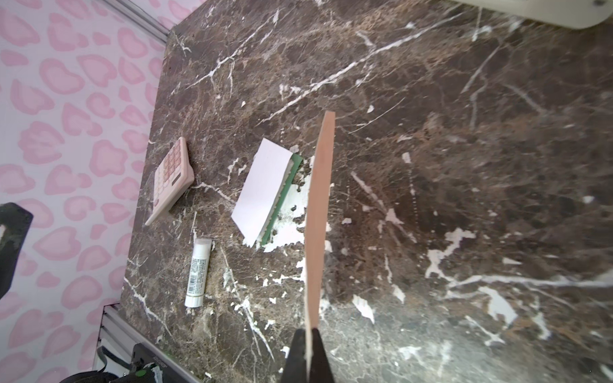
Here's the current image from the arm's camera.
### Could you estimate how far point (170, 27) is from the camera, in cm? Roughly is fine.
67 centimetres.

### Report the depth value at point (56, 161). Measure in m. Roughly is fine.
0.51 metres.

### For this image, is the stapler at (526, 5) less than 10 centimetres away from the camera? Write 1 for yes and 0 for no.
0

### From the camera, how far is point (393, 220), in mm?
221 millimetres.

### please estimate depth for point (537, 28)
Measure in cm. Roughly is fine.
18 centimetres.

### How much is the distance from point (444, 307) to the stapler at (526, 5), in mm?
237 millimetres.

